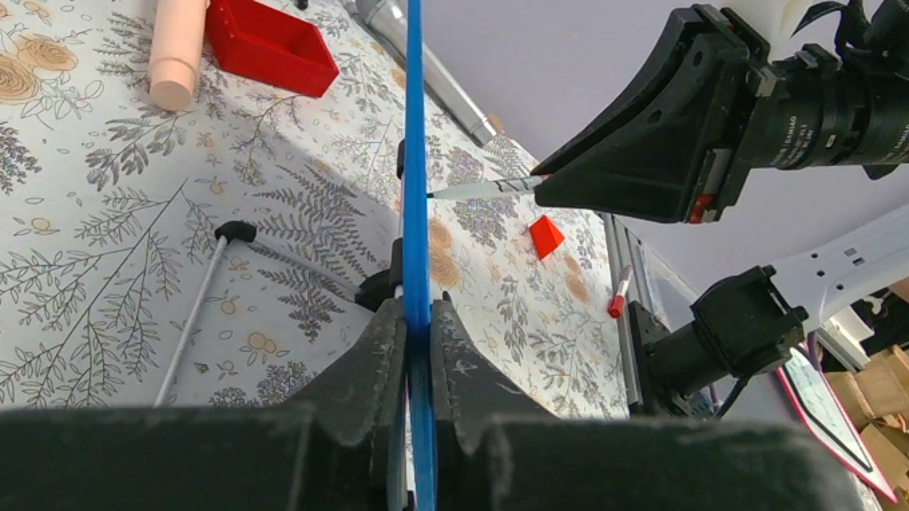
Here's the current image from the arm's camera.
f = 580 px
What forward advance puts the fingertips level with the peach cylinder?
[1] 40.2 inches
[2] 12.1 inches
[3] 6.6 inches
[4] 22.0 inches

2

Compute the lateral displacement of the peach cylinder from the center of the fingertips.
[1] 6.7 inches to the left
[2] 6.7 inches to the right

1

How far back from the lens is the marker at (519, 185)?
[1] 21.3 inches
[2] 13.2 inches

2

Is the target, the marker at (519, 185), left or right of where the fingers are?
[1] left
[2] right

2

